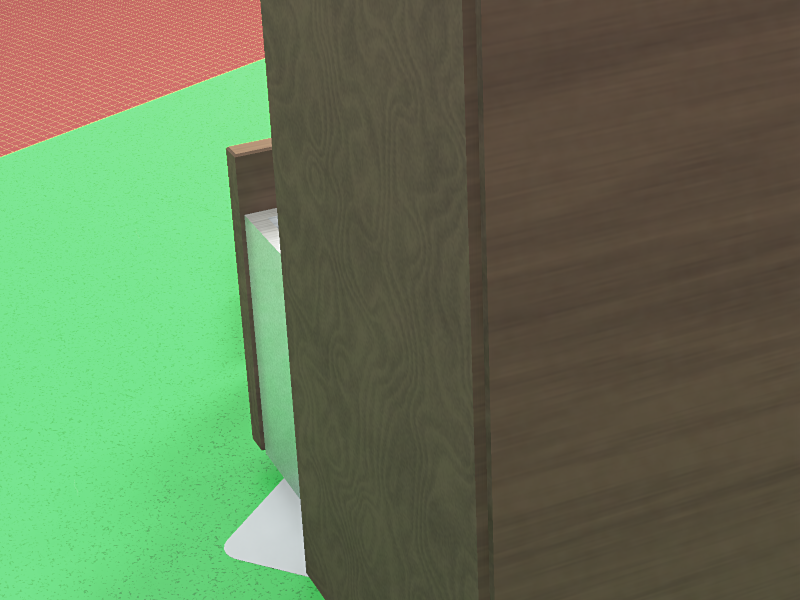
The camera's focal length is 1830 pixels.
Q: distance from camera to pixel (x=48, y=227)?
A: 112.2 centimetres
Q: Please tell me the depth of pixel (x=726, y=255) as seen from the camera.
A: 58.2 centimetres
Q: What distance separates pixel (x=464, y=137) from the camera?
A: 52.8 centimetres
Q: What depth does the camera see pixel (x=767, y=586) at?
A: 65.3 centimetres
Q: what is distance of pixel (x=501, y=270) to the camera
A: 54.8 centimetres
